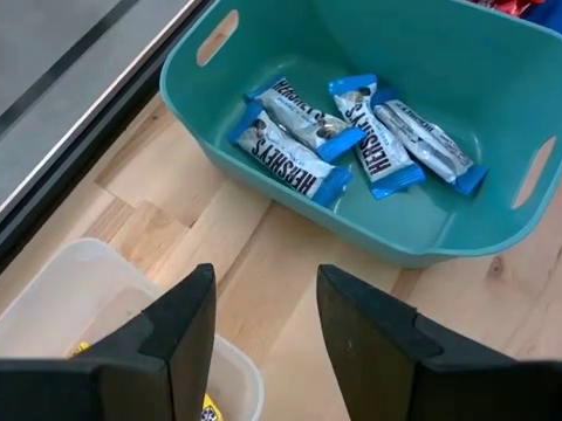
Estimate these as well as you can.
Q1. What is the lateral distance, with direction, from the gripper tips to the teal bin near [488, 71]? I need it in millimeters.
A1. 145 mm right

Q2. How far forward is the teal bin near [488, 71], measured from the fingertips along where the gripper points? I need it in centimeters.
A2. 14.9 cm

